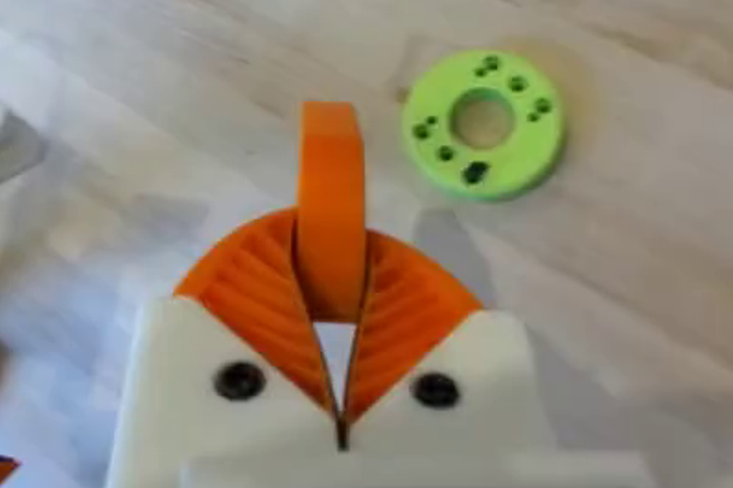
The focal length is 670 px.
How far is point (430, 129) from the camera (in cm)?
39.2
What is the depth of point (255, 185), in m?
0.43
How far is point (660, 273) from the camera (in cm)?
35.9
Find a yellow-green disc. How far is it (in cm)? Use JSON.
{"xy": [487, 174], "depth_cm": 37.6}
